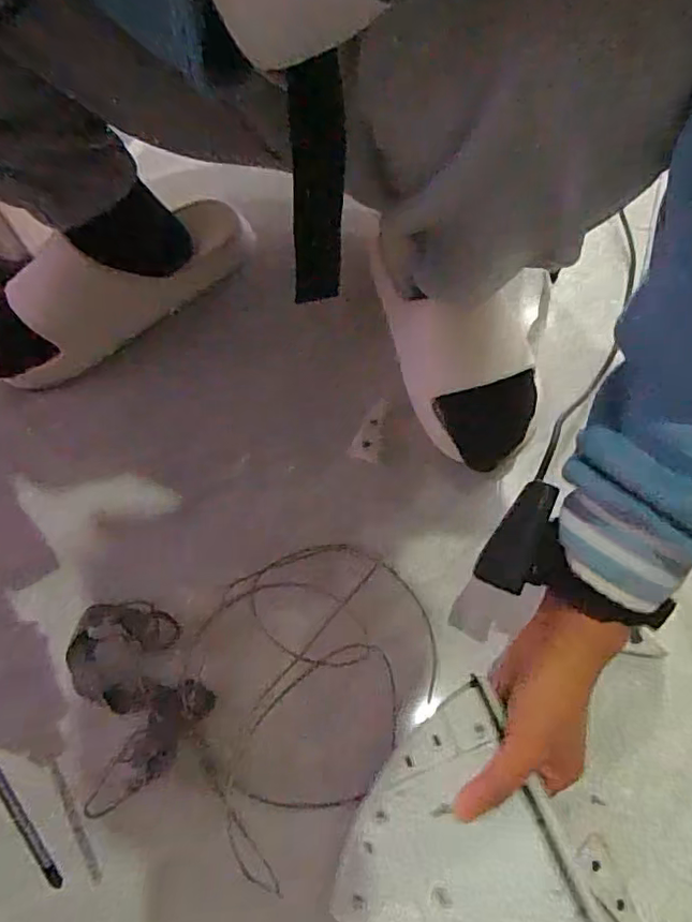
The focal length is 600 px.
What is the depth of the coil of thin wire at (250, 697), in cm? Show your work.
Opposite edges: (66, 671), (438, 671)
Actual size ≈ 26.2 cm
Size in pixels = 438 - 66 = 372 px
Depth = focal length · actual size / size in pixels = 600 · 26.2 / 372 = 42.3 cm
